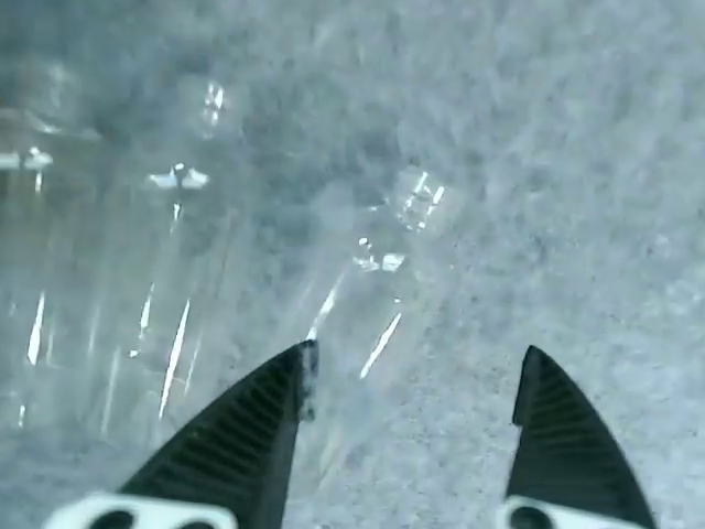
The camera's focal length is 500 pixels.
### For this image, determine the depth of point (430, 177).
around 161 mm

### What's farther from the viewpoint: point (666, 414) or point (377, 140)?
point (666, 414)

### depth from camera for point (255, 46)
around 149 mm

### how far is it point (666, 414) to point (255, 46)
around 196 mm

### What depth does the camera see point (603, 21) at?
around 146 mm

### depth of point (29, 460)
around 199 mm

